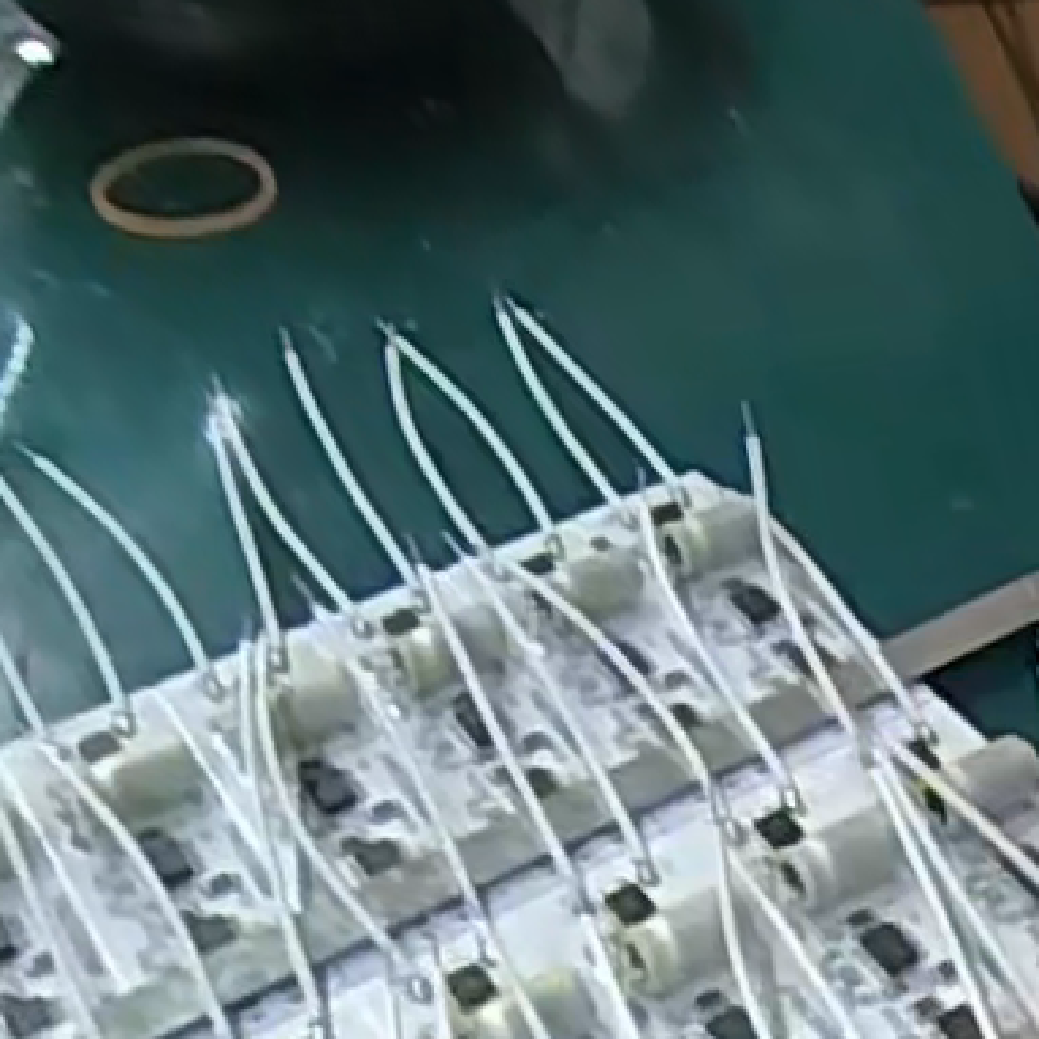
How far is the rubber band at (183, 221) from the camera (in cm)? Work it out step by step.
Opposite edges: (88, 194), (278, 185)
True size: about 3.1 cm
Size in the image = sqrt((278 - 88)^2 + (194 - 185)^2) = 190 px
Focal length: about 1940 px
Distance from the camera = focal length * true size / size in the image = 1940 * 3.1 / 190 = 31.7 cm
